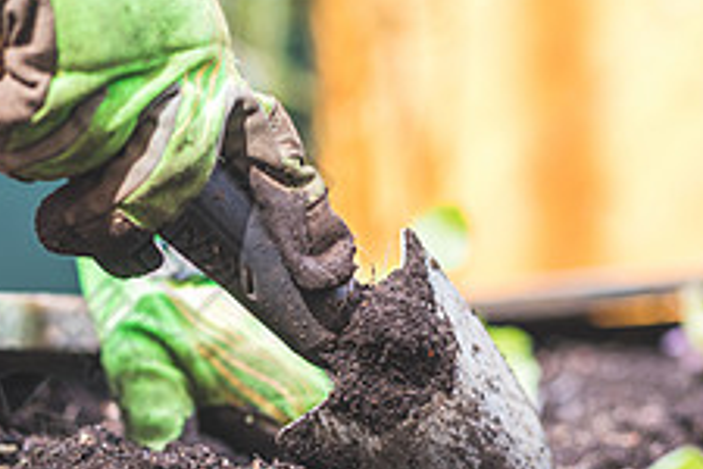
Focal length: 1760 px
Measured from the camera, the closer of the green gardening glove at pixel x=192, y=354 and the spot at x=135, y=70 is the spot at x=135, y=70.
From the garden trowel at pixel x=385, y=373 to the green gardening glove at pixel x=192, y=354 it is 11.8 cm.
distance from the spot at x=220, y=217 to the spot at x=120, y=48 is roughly 10.7 cm
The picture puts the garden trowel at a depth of 78.9 cm.
